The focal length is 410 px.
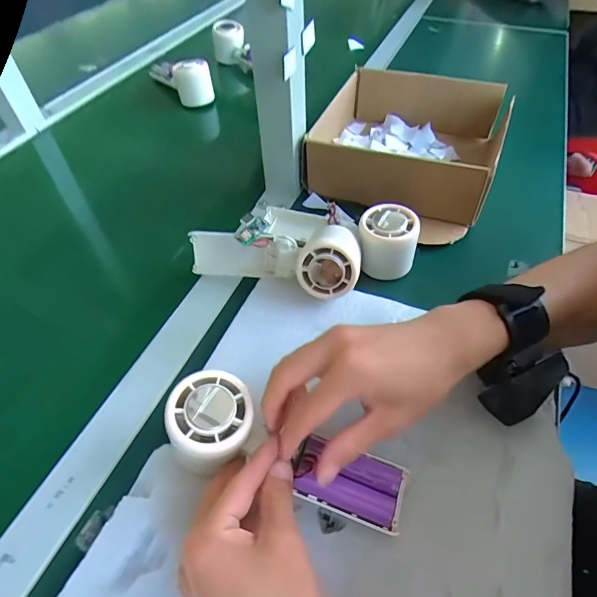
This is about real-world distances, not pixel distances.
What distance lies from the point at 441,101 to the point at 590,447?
114.7 cm

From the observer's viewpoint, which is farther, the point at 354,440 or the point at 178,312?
the point at 178,312

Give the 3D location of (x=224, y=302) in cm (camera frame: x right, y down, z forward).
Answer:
(-7.2, 0.4, 40.3)

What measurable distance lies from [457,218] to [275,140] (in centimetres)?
21.8

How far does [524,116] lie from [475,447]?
444mm

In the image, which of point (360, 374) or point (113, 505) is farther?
point (113, 505)

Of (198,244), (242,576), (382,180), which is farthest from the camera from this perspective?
(382,180)

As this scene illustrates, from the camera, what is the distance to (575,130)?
111.0 centimetres

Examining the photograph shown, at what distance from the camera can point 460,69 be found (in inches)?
44.44

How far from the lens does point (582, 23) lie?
1134 millimetres

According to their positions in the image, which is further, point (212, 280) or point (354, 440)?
point (212, 280)

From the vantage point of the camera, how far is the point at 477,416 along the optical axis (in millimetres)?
306

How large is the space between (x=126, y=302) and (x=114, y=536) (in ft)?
2.116

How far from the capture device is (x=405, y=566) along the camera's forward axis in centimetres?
25.7

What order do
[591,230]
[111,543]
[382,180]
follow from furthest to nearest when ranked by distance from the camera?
1. [591,230]
2. [382,180]
3. [111,543]

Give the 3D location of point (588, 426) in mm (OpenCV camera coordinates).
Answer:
(851, 374, 1213)

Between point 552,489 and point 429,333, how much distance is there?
0.137m

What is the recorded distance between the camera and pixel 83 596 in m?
0.250

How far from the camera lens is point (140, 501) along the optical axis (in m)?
0.283

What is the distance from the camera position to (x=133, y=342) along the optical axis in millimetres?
855

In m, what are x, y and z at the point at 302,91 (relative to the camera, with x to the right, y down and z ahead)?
(0.005, -0.221, 0.443)

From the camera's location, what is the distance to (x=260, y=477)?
0.820 feet

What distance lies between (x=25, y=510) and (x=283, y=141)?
398mm
